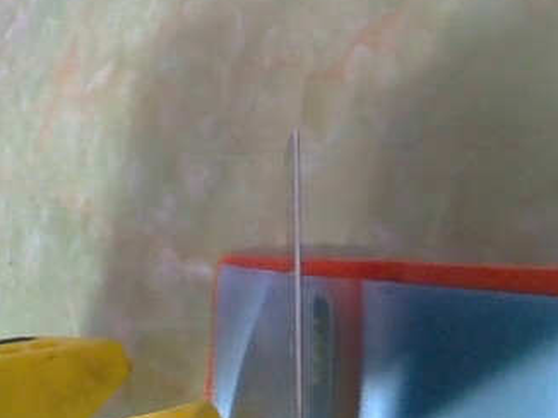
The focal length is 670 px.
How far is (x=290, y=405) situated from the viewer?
0.17 m

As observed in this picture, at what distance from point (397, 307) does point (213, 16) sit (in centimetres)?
12.8

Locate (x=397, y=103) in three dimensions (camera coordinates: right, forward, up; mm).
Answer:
(28, 159, 25)

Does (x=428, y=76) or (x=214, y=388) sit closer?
(x=428, y=76)

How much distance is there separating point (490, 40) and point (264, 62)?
81mm

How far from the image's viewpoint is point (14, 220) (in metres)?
0.39

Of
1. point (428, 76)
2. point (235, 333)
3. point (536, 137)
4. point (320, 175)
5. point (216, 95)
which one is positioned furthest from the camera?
point (216, 95)

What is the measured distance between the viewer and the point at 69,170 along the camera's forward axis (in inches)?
12.81

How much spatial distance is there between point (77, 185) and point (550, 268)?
0.786 feet

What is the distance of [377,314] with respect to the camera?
0.15 meters

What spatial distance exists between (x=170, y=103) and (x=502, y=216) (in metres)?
0.15

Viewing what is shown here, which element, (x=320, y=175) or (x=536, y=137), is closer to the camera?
(x=536, y=137)

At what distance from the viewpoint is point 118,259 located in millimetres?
274

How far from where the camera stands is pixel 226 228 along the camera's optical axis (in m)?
0.21

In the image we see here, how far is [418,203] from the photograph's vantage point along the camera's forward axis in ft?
0.50

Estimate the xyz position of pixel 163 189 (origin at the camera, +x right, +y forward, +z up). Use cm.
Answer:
(-4.3, 24.7, 0.7)

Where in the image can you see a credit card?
(296, 276)

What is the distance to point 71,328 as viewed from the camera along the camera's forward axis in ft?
1.02
